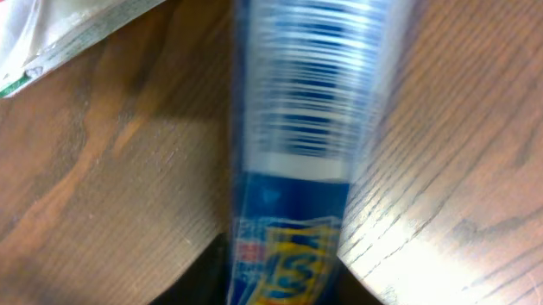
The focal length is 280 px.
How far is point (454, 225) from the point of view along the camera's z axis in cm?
17.5

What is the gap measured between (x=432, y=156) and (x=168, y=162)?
5.89 inches

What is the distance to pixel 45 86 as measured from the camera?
0.138 m

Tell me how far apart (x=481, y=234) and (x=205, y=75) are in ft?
0.637

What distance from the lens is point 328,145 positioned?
6.02 inches

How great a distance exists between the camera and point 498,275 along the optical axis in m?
0.187

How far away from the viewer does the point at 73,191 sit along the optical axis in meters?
0.153

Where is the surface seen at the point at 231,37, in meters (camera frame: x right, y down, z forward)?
(-0.020, -0.057, 0.139)

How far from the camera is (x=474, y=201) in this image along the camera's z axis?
0.563 ft

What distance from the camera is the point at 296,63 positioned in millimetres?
143

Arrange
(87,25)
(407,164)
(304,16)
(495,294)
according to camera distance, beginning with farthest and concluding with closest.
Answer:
1. (495,294)
2. (407,164)
3. (304,16)
4. (87,25)

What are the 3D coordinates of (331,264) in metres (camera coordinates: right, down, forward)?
(0.015, 0.028, 0.071)

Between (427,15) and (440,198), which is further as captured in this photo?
(440,198)

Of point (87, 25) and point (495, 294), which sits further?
point (495, 294)

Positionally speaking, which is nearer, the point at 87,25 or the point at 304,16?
the point at 87,25

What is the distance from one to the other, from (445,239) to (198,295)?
17.4 cm

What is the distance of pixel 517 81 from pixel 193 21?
0.177 m

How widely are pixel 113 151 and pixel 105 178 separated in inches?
0.67

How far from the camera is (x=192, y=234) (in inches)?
6.47

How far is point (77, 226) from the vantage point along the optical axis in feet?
0.519

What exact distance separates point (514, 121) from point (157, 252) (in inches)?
8.70

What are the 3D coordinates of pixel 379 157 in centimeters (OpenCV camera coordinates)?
(6.2, 0.3, 16.0)

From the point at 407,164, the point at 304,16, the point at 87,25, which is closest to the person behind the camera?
the point at 87,25
